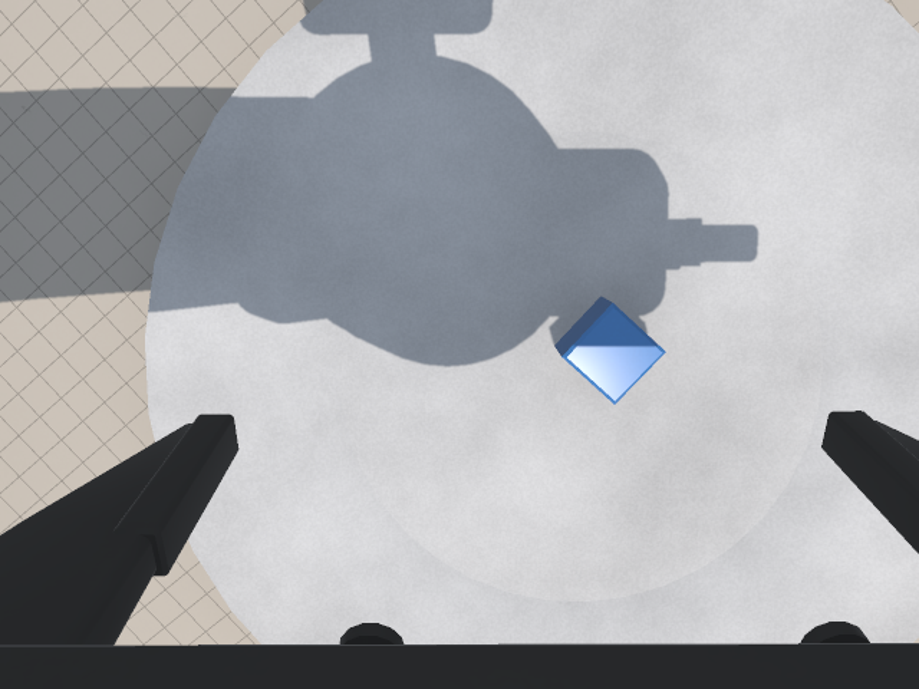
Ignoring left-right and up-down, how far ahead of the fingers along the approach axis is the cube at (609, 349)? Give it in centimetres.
6.2cm
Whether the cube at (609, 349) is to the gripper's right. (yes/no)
yes
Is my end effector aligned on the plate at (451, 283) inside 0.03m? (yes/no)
yes
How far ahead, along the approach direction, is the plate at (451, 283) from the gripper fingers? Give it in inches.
3.3in
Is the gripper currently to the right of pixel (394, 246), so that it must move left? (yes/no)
yes
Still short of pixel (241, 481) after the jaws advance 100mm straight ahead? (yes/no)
no
